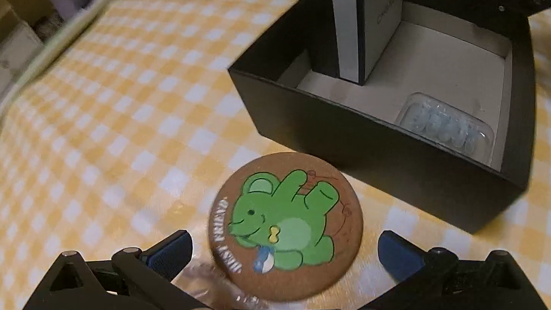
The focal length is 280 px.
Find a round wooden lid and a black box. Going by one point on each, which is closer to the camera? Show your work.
Round wooden lid: at (286, 224), depth ~ 16.1 cm
Black box: at (453, 15), depth ~ 19.8 cm
Compare the depths: 16.1 < 19.8
Closer: round wooden lid
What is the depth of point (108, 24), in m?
0.337
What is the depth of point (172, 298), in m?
0.066
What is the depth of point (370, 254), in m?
0.150
